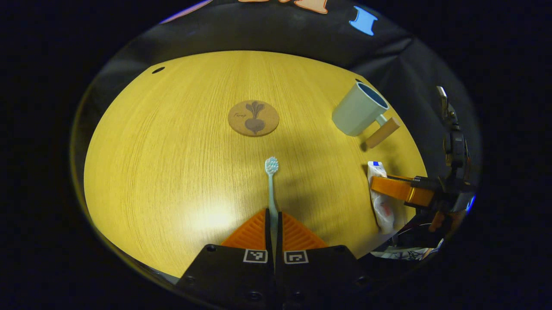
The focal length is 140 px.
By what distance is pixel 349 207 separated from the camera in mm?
176

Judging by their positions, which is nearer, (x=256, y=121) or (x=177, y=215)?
(x=177, y=215)

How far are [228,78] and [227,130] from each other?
0.601 feet

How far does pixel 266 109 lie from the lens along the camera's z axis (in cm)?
22.8

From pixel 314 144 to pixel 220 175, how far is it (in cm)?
15.1

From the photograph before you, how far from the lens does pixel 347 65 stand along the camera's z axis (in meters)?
0.501

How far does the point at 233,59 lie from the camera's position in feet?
1.036

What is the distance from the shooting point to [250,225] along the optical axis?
11.0 cm

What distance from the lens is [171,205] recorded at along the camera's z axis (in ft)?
0.410

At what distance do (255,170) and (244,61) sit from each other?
1.284 feet

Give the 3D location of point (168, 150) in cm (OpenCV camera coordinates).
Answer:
(-15.4, -1.3, 15.5)

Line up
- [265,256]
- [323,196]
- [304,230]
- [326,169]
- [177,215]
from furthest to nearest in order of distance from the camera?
[326,169] > [323,196] > [177,215] > [304,230] > [265,256]

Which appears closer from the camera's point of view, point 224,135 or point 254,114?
point 224,135

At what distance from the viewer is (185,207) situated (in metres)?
0.130

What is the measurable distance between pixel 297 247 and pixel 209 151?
6.40 inches

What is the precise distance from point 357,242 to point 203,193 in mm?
238

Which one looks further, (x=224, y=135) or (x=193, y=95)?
(x=193, y=95)

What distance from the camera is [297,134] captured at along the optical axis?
0.218m

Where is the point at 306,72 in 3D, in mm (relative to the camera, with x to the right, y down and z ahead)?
(101, -325, 368)

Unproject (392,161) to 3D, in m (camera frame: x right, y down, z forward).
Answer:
(0.294, 0.009, 0.256)

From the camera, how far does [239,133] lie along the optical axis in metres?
0.194

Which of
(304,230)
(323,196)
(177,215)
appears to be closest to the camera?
(304,230)

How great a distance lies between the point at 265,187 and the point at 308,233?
8.6cm
